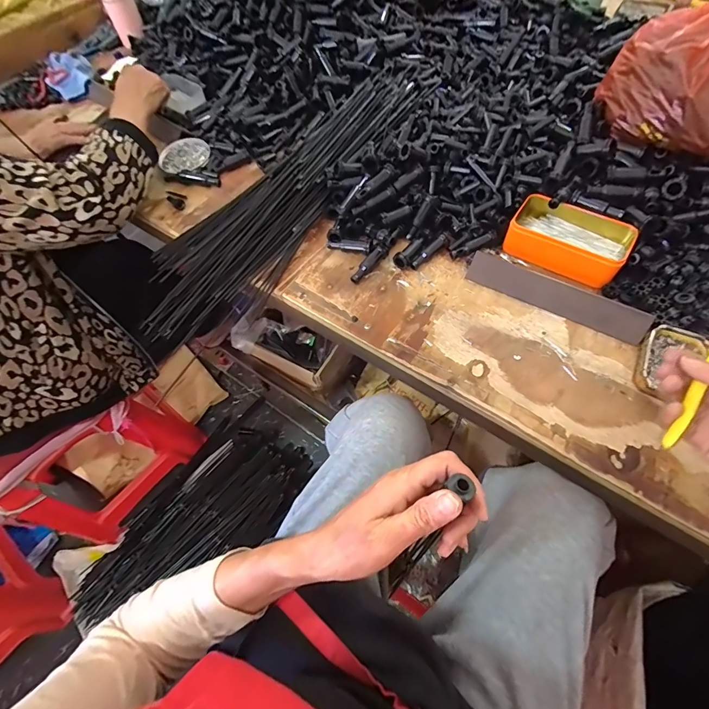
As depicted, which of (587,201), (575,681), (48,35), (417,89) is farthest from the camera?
(48,35)

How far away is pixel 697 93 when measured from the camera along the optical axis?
0.433 m

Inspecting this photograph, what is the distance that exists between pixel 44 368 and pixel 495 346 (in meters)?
0.725

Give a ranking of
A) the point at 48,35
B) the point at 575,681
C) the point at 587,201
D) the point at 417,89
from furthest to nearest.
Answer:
the point at 48,35 > the point at 417,89 > the point at 587,201 > the point at 575,681

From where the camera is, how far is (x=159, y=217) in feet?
2.071

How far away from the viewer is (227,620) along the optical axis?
0.333 m

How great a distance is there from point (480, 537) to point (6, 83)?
1298mm

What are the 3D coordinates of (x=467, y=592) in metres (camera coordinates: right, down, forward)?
(0.131, 0.276, 0.445)

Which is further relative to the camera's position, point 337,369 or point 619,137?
point 337,369

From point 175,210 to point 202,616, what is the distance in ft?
1.890

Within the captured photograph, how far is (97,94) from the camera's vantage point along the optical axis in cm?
83.9

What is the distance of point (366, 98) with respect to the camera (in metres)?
0.632

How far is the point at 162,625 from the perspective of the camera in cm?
32.8

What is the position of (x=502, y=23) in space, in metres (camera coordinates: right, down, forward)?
(0.279, -0.626, 0.725)

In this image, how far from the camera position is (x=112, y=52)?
3.001 ft

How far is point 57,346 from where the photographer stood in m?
0.658

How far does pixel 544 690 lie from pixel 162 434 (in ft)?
3.138

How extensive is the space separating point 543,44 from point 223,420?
1192 mm

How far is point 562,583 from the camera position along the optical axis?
393mm

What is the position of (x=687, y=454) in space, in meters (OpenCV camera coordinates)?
(0.337, 0.101, 0.389)

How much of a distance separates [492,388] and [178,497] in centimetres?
96.0

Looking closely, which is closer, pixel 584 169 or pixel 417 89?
pixel 584 169
